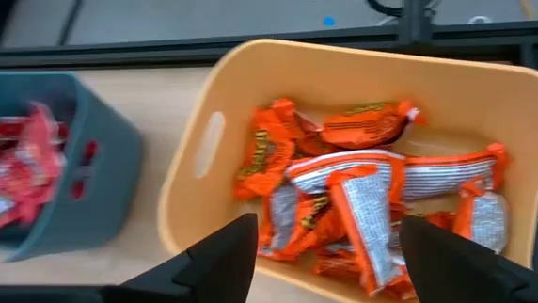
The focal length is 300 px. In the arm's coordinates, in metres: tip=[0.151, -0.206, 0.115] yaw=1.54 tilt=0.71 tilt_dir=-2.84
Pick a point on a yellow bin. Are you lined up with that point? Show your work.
Yellow bin: pixel (376, 86)
Where the gripper would land if lowered vertically: (354, 238)
Offset right in the image ≈ 0.019 m
Offset up in the image ≈ 0.096 m
Image right, in the arm's axes = (cos(yaw), sin(yaw)) = (cos(1.54), sin(1.54)) = (0.031, 1.000)
Image up, in the arm's axes = (-sin(yaw), cos(yaw)) = (-1.000, 0.031)
Move = offset right × image right + offset up × image up = 0.019 × (0.031, 1.000) + 0.096 × (-1.000, 0.031) = (-0.095, 0.022) m
Goal = tip + move = (0.151, -0.206) + (-0.095, 0.022) = (0.056, -0.184) m
Length of the move = √((-0.095)² + 0.022²) = 0.098 m
Lined up (within 0.02 m)? 0.098 ≥ 0.02, so no
